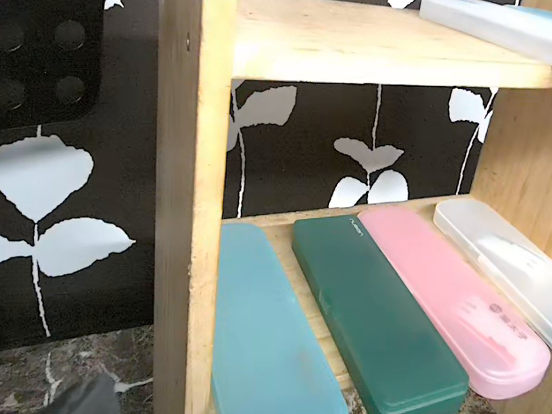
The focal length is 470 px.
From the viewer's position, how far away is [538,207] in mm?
481

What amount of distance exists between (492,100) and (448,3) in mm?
402

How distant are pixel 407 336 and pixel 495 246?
176 mm

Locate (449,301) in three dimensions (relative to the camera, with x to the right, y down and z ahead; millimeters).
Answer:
(146, 72, 385)

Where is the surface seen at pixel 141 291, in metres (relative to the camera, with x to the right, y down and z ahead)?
(-0.172, 0.100, 0.690)

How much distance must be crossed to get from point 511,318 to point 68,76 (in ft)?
1.333

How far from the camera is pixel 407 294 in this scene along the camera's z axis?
378 millimetres

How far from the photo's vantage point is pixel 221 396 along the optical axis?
0.310 meters

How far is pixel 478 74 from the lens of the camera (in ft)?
0.836

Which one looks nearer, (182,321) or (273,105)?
(182,321)

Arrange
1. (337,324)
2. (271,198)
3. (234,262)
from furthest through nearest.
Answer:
(271,198) > (234,262) > (337,324)

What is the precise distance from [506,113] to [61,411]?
1.764 feet

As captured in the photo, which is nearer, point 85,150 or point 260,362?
point 260,362

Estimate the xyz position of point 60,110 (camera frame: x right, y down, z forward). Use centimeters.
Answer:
(-17.5, -7.8, 41.7)

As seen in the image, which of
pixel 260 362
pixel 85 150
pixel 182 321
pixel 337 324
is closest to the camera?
pixel 182 321

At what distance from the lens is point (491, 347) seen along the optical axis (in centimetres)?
34.7

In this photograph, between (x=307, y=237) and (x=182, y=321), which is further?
(x=307, y=237)

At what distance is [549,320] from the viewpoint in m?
0.376

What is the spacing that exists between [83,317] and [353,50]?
0.564m

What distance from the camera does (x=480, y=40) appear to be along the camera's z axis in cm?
32.5

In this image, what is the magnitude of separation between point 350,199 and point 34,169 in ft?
1.347

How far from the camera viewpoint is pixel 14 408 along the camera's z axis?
57.5 cm

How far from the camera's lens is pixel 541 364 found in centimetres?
33.9
